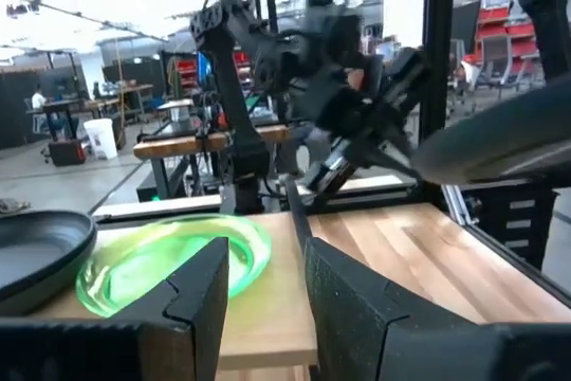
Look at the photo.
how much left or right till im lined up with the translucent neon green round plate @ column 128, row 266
11.2 centimeters left.
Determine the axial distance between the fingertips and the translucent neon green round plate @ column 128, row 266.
17.2 centimeters.
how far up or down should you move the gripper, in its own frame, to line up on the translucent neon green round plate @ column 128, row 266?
11.2 centimeters down.
